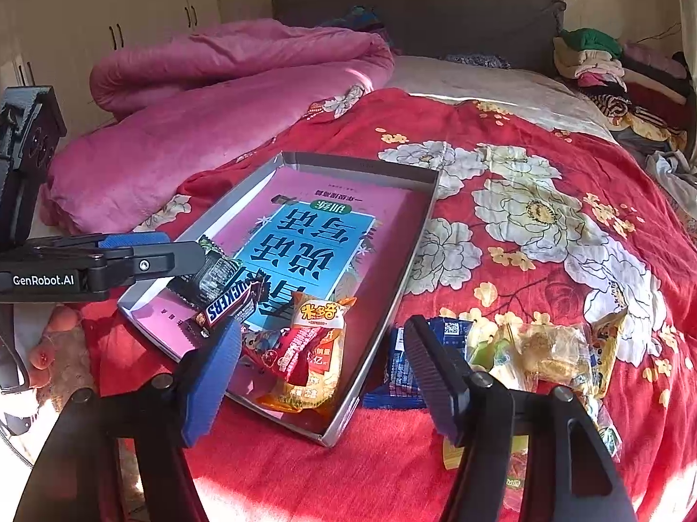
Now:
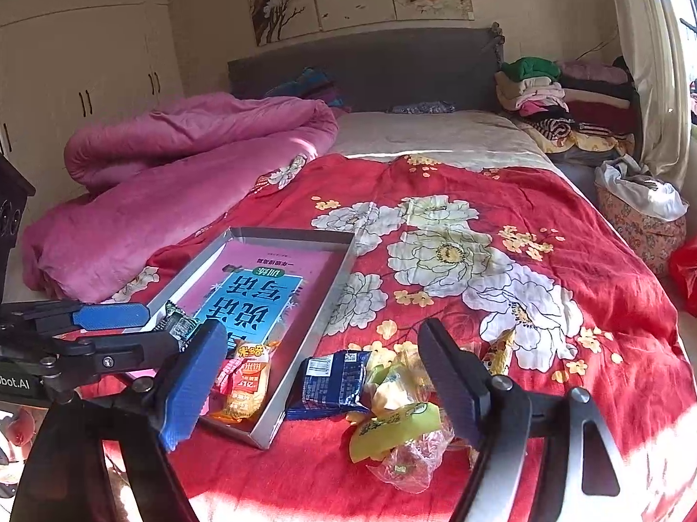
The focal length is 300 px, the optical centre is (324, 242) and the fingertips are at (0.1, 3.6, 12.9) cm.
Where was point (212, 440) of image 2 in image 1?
[259, 431]
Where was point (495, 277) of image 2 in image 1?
[593, 248]
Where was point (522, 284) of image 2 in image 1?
[618, 262]
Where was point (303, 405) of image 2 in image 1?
[388, 390]
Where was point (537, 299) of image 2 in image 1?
[632, 281]
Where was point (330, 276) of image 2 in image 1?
[415, 218]
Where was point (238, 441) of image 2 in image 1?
[292, 434]
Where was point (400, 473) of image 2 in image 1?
[511, 488]
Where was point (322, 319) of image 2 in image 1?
[408, 272]
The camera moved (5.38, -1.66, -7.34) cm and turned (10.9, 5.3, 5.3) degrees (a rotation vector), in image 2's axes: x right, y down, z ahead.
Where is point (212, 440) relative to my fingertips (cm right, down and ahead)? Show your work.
Match in image 1: (259, 431)
Lens distortion: too large to triangulate
Depth ≈ 21.0 cm
Right of the camera ≈ -9.9 cm
Down from the camera ≈ 17.7 cm
From the fingertips = (right, down, depth) - fingertips = (-9.9, 17.7, 21.0) - (0.1, 3.6, 12.9) = (-10.0, 14.1, 8.1) cm
Between the fingers? no
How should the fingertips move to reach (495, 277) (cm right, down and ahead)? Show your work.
Match in image 1: (593, 248)
Lens distortion: too large to triangulate
Depth ≈ 30.1 cm
Right of the camera ≈ 19.5 cm
Down from the camera ≈ 4.0 cm
From the fingertips = (right, down, depth) - fingertips = (19.5, 4.0, 30.1) - (0.1, 3.6, 12.9) = (19.4, 0.4, 17.2) cm
Between the fingers? no
